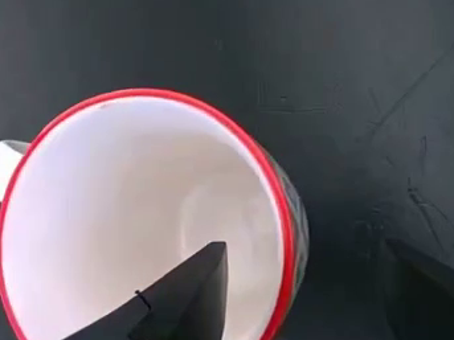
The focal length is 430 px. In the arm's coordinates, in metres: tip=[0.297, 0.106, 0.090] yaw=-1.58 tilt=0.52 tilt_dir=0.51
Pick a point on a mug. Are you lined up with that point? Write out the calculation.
Mug: at (175, 201)
Where the gripper would land: (340, 241)
Offset right in the image ≈ -0.058 m
Offset up in the image ≈ 0.016 m
Image right, in the arm's axes = (cos(yaw), sin(yaw)) = (cos(-1.58), sin(-1.58)) = (-0.009, -1.000)
Image up, in the arm's axes = (-sin(yaw), cos(yaw)) = (1.000, -0.009)
Move = offset right * image right + offset up * image up = -0.058 * (-0.009, -1.000) + 0.016 * (1.000, -0.009) = (0.017, 0.058) m
Target = tip + move = (0.297, 0.106) + (0.017, 0.058) = (0.314, 0.164) m
Length of the move = sqrt(0.017^2 + 0.058^2) = 0.060 m
Lined up (within 0.02 m)? 0.060 >= 0.02, so no
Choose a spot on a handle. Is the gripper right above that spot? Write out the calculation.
Handle: at (8, 154)
Where the gripper would land: (340, 241)
Offset right in the image ≈ -0.094 m
Offset up in the image ≈ 0.030 m
Image right, in the arm's axes = (cos(yaw), sin(yaw)) = (cos(-1.58), sin(-1.58)) = (-0.009, -1.000)
Image up, in the arm's axes = (-sin(yaw), cos(yaw)) = (1.000, -0.009)
Move = offset right * image right + offset up * image up = -0.094 * (-0.009, -1.000) + 0.030 * (1.000, -0.009) = (0.031, 0.094) m
Target = tip + move = (0.297, 0.106) + (0.031, 0.094) = (0.328, 0.200) m
Length of the move = sqrt(0.031^2 + 0.094^2) = 0.099 m
Lined up (within 0.02 m)? 0.099 >= 0.02, so no
